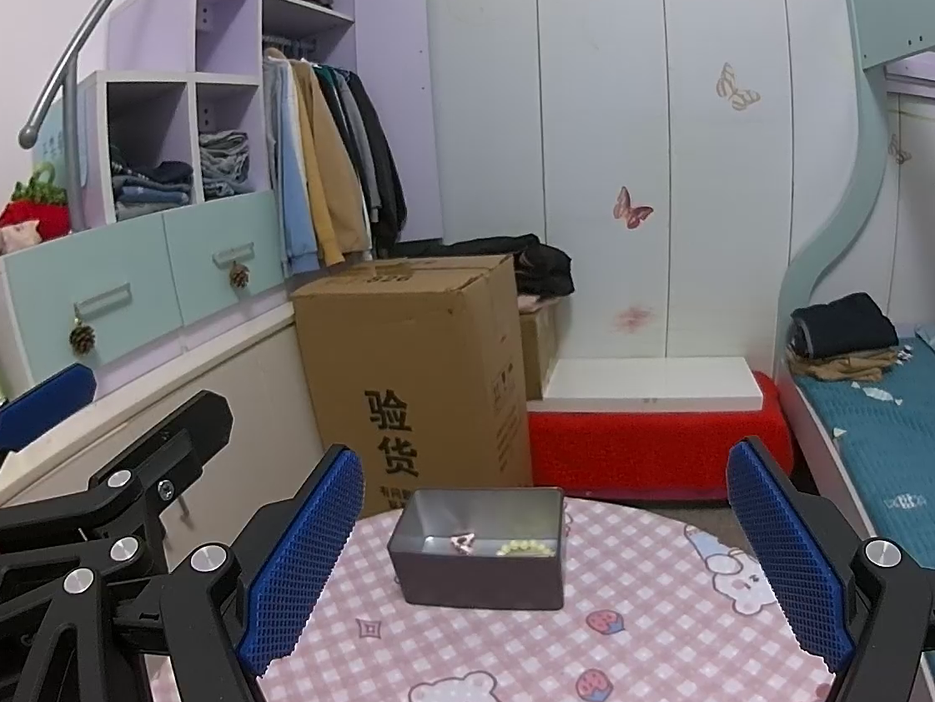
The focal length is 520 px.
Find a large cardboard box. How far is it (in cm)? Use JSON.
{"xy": [412, 346], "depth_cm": 103.6}
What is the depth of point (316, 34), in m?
1.48
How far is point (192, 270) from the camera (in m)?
0.90
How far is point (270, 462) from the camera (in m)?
1.01
